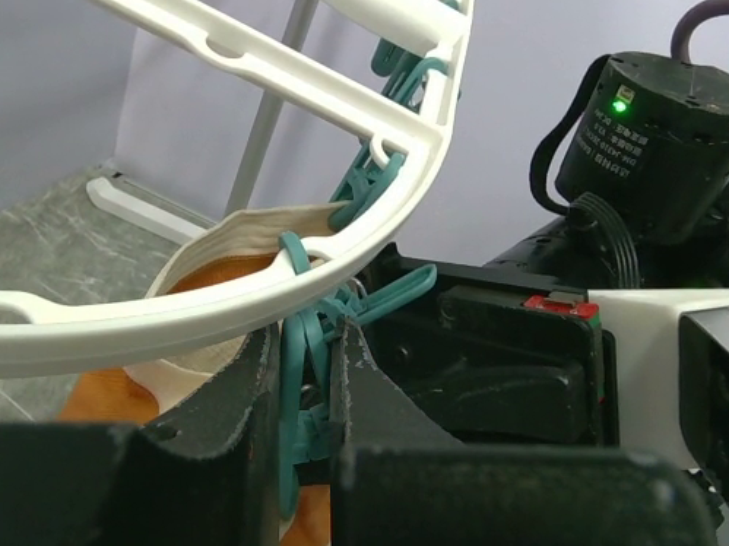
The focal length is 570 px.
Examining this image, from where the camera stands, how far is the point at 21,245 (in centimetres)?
60.4

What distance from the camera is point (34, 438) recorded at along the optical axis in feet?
0.112

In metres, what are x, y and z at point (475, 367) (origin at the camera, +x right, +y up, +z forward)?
(0.034, -0.029, 0.176)

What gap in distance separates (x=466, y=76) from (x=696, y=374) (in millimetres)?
608

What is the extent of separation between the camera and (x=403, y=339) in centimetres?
19.2

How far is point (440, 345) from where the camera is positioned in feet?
0.600

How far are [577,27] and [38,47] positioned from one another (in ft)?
1.926

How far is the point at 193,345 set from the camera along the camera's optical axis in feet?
0.358

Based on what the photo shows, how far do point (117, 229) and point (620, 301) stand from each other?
2.151ft

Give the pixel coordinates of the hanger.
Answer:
(167,308)

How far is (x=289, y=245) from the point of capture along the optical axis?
126 millimetres

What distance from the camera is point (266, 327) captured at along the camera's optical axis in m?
0.122

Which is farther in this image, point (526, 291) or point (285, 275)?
point (526, 291)

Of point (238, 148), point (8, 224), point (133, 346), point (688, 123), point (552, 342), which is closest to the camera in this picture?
point (133, 346)

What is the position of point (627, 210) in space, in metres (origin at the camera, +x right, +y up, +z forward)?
(0.095, 0.023, 0.211)

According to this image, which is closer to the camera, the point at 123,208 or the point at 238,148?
the point at 123,208

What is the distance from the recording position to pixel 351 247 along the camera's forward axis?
0.429ft

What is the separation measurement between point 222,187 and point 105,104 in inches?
7.56
